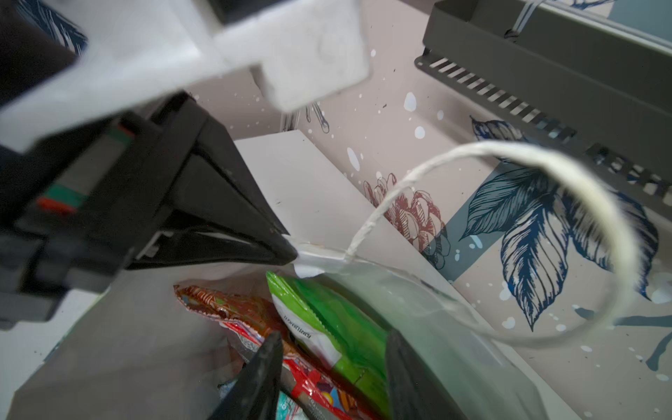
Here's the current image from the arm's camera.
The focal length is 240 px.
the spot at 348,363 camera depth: 16.5 cm
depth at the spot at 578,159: 22.1 cm
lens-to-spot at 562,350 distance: 41.2 cm
